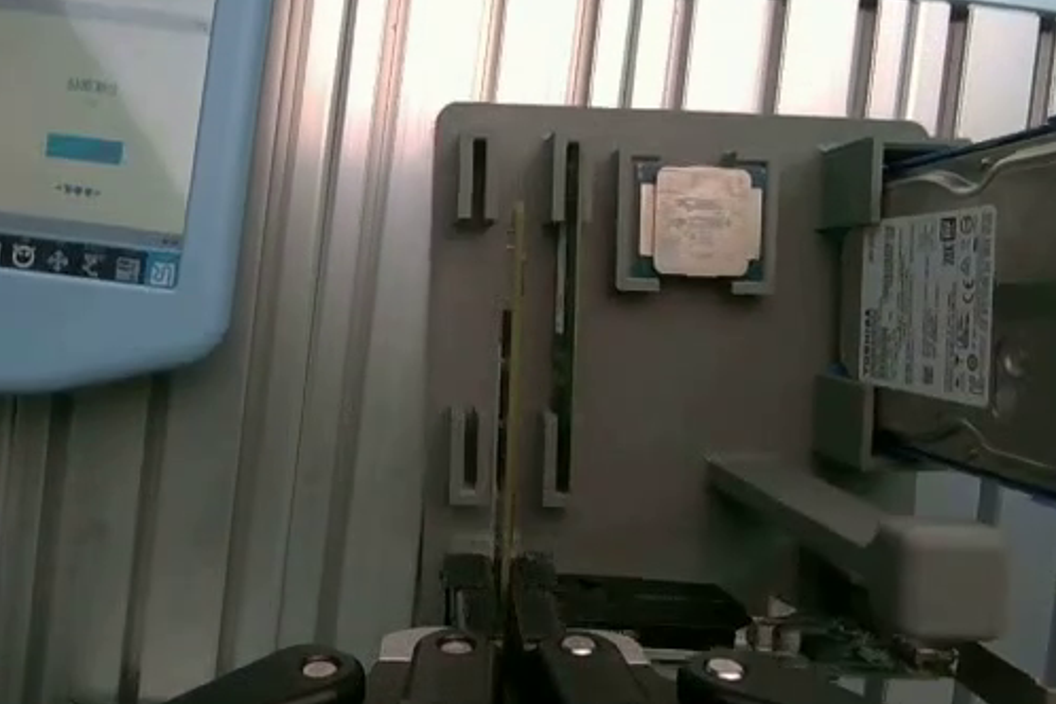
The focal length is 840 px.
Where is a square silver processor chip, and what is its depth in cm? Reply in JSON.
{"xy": [709, 208], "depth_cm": 33.1}
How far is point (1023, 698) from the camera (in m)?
0.241
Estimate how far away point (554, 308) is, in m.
0.342
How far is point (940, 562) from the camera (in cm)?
21.1
